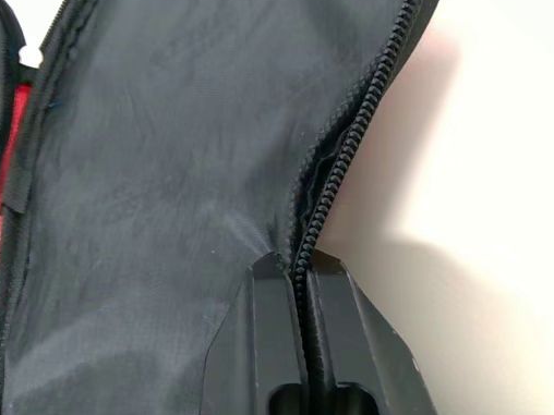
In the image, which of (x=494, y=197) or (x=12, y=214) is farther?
(x=12, y=214)

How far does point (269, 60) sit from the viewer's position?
4.76 inches

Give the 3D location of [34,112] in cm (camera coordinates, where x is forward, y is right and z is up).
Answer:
(15.3, -8.9, 3.5)

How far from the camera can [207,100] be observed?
0.128 meters

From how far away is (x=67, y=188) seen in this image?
0.449 feet

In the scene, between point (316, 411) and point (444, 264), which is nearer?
point (316, 411)

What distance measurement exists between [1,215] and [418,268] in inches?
5.17

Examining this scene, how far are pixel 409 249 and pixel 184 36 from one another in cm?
9.8

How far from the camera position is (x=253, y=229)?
10.3cm

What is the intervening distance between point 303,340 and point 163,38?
0.384 feet

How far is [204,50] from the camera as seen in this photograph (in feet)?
0.444

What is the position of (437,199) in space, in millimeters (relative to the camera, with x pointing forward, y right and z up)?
(101, 37, 2)

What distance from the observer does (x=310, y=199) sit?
9.0cm

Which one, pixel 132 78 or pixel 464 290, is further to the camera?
pixel 132 78

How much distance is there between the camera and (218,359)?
0.062 metres

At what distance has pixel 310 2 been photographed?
121 mm

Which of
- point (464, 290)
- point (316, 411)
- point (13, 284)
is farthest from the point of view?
point (13, 284)

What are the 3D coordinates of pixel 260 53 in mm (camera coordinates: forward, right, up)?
(124, -5, 43)

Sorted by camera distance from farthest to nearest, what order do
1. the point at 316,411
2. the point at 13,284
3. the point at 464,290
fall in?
the point at 13,284 → the point at 464,290 → the point at 316,411

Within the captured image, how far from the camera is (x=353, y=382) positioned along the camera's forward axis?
2.31 inches

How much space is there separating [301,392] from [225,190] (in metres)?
0.063

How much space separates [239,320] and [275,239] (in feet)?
0.102

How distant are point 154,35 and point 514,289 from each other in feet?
0.434
